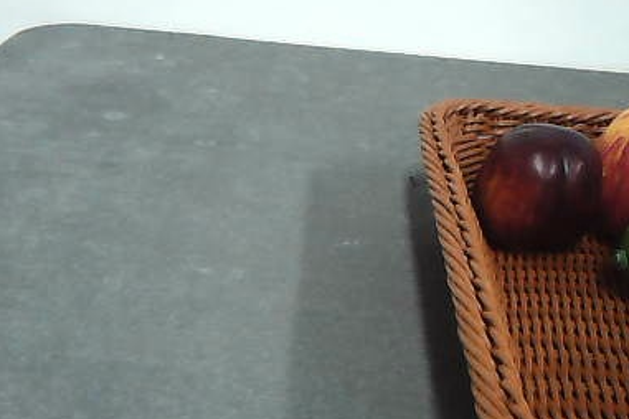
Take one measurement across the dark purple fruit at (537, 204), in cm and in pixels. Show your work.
Actual size ≈ 6.3 cm
Edge pixels: (537, 124), (537, 249)
Apparent size = 249 - 124 = 125 px
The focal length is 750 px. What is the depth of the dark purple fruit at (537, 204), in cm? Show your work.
Depth = focal length * actual size / apparent size = 750 * 6.3 / 125 = 37.8 cm
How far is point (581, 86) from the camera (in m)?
0.675
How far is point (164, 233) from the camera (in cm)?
39.9
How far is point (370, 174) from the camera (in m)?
0.482
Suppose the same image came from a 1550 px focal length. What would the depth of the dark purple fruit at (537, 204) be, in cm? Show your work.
Depth = focal length * actual size / apparent size = 1550 * 6.3 / 125 = 78.1 cm
